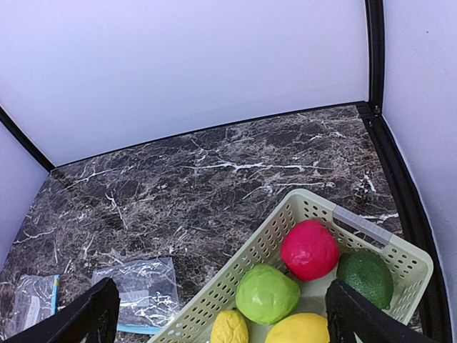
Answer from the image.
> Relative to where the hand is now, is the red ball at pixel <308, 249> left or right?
Right
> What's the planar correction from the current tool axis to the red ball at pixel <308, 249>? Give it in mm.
Right 100 millimetres, then down 107 millimetres
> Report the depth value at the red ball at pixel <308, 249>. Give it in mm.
264 millimetres
